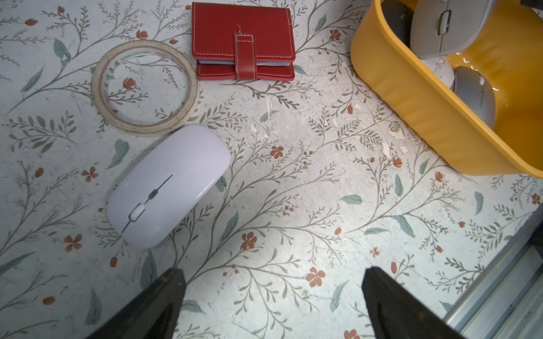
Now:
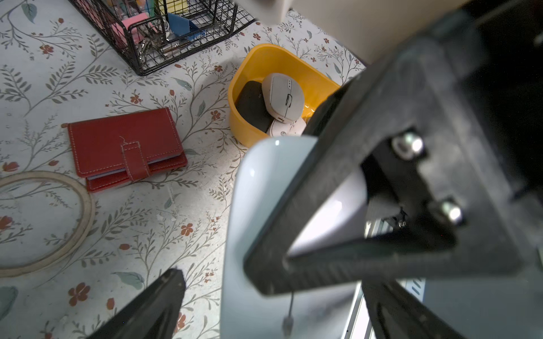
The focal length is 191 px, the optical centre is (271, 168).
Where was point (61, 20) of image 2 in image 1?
out of view
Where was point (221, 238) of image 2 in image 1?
[309, 176]
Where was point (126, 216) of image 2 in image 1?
[223, 115]
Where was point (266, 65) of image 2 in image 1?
out of view
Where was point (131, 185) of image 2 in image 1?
[233, 85]
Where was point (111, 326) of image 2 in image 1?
on the gripper
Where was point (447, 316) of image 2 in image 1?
out of view
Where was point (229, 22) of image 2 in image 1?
out of view
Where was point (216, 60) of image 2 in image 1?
out of view
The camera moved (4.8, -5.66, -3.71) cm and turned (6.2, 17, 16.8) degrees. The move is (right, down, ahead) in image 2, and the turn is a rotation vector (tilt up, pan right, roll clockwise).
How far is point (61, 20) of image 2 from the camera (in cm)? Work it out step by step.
Same point in image 1: out of view, so can't triangulate
Depth by eye ~ 25.9 cm
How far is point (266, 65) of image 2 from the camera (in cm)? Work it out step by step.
Same point in image 1: out of view, so can't triangulate
Depth by eye ~ 32.2 cm
